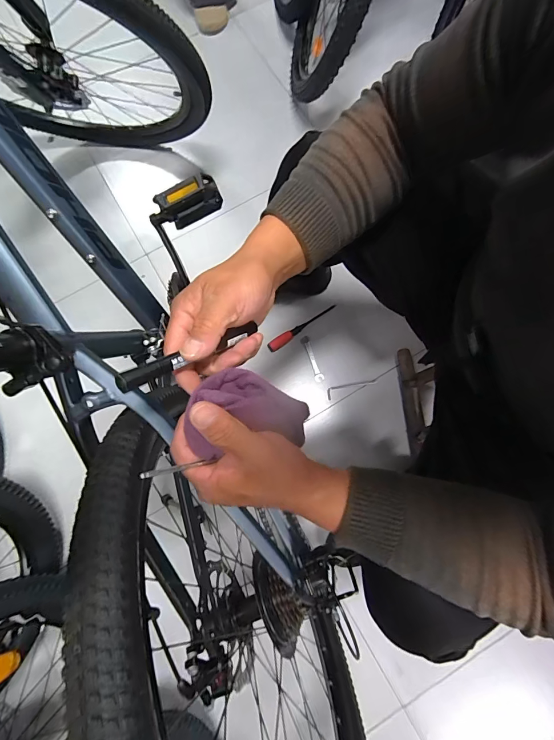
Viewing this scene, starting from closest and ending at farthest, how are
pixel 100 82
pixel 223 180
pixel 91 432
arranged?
pixel 91 432 → pixel 100 82 → pixel 223 180

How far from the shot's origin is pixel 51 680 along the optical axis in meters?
0.623

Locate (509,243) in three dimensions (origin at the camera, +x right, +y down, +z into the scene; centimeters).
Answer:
(19.5, -10.6, 30.4)

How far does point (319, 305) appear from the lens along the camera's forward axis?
3.039 feet

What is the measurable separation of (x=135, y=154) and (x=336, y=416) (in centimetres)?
94.2

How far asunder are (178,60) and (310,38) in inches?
22.86

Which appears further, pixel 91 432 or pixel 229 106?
pixel 229 106

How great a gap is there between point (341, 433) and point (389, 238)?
0.485 metres

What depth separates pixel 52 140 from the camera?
1042mm

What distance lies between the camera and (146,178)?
1076 mm

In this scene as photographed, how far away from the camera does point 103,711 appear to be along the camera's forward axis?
26.6cm

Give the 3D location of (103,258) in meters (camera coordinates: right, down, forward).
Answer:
(-0.244, -0.157, 0.507)

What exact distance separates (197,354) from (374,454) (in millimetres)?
645

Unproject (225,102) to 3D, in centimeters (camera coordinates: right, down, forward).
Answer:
(-15.2, -79.6, 107.6)

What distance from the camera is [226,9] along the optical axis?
114.1 cm

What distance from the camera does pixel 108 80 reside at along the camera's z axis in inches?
30.34

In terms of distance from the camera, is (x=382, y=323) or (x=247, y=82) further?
(x=247, y=82)

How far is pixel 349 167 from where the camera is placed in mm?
362

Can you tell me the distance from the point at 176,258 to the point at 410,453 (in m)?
0.643

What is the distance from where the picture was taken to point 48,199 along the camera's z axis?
44.9cm

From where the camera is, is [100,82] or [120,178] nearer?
[100,82]

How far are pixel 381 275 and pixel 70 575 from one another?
0.473 meters

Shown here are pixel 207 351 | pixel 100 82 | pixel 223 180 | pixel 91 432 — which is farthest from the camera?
pixel 223 180
